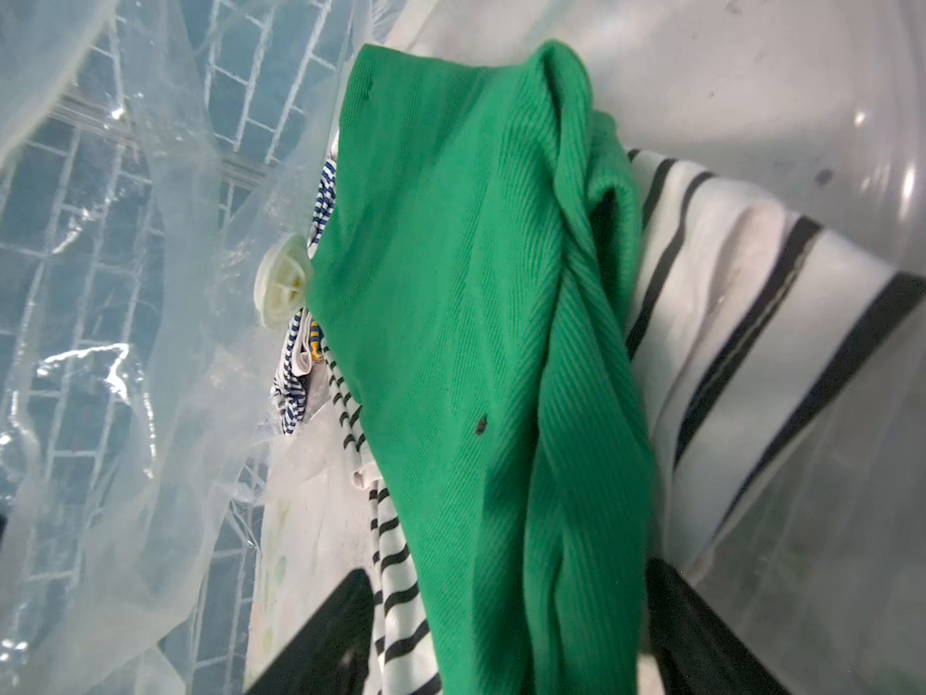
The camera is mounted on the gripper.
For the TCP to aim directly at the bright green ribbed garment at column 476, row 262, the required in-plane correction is 0.4 inches to the left and 2.2 inches up.
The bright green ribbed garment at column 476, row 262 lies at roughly 5.1 inches from the camera.
